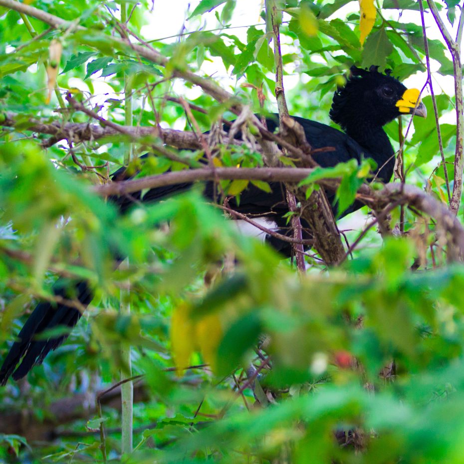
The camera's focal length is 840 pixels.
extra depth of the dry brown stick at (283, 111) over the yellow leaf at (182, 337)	15.5in
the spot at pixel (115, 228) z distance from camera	34.3in
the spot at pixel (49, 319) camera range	57.0in
